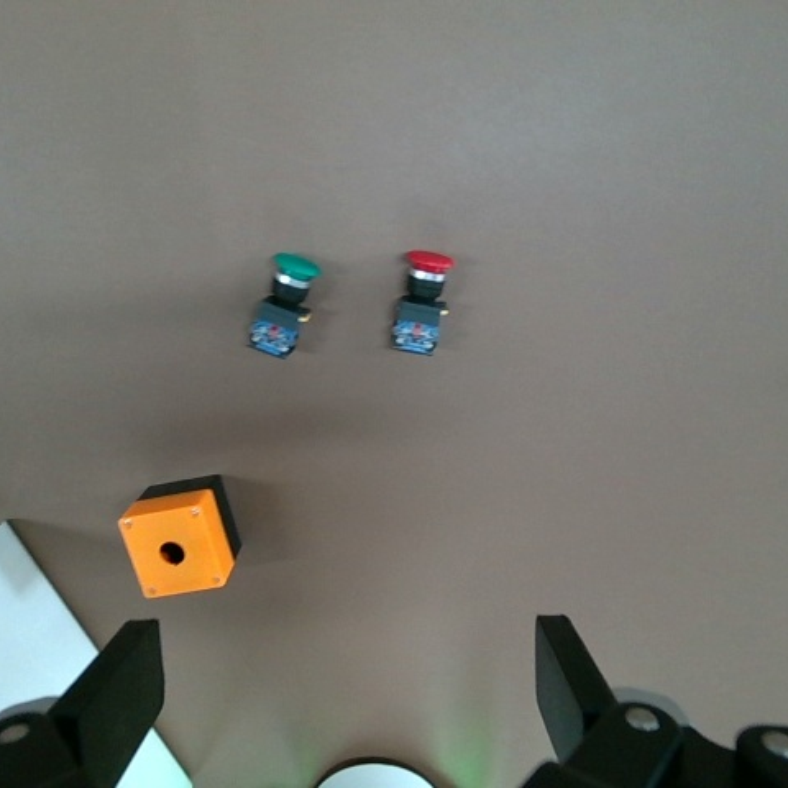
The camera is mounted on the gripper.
> If I want a cropped picture showing the green-capped button located at column 284, row 306 without the red button located at column 424, row 302, should I cut from the left or right side?
right
> To stop the green-capped button located at column 284, row 306 from being pushed sideways into the red button located at column 424, row 302, which side of the green-capped button located at column 284, row 306 should a stopper go on, left or right, as the camera sees it?
right
